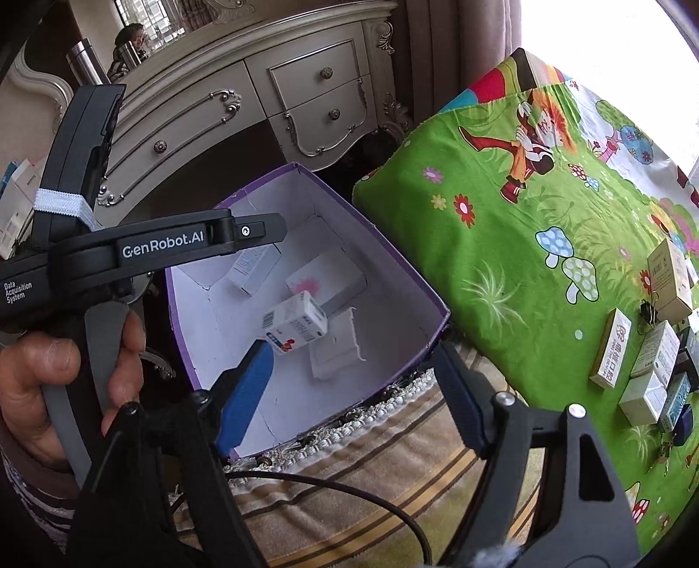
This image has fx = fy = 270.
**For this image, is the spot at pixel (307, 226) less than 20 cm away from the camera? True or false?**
false

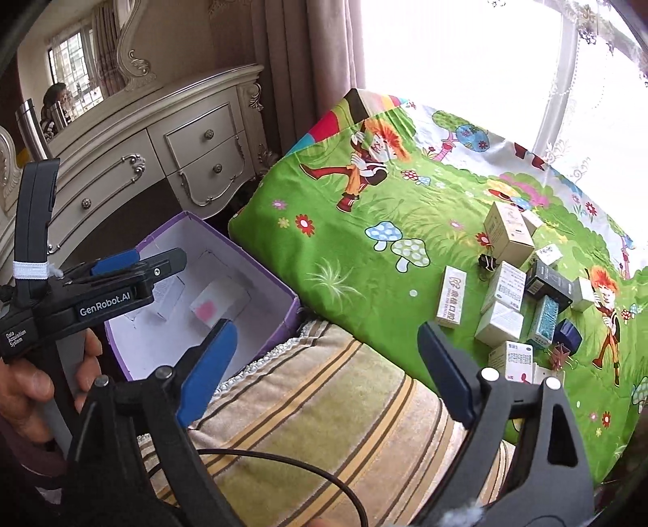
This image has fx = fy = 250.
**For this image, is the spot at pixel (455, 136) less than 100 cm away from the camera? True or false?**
true

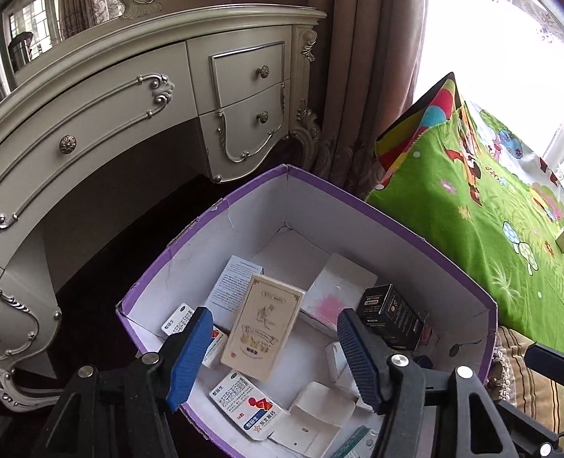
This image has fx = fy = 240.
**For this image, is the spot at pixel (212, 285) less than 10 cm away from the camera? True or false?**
false

